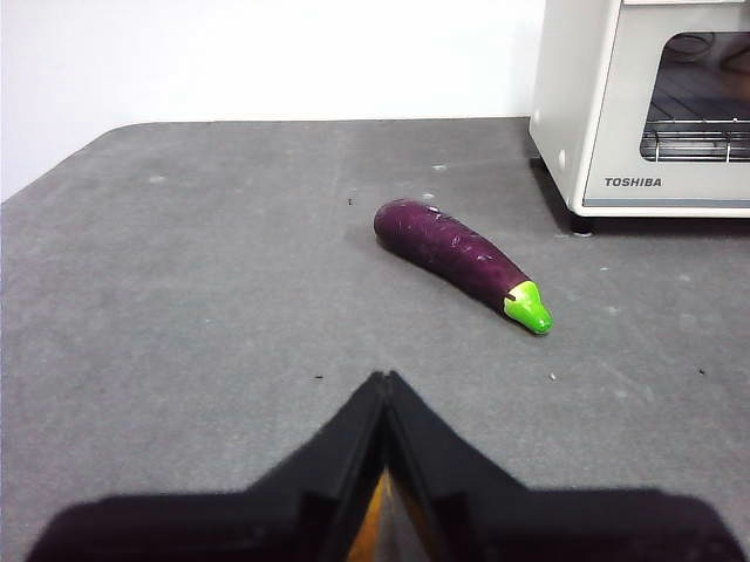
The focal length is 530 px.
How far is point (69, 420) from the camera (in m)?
0.281
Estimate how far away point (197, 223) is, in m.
0.476
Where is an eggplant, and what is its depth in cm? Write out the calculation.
Position in the image: (413, 228)
Endpoints: (455, 285), (482, 237)
Span in the image = sqrt((482 - 455)**2 + (285 - 237)**2) = 55 px
Physical span ~ 3.8 cm
Distance from the camera = focal length * physical span / span in the image = 530 * 3.8 / 55 = 36.6 cm
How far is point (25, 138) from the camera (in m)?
0.736
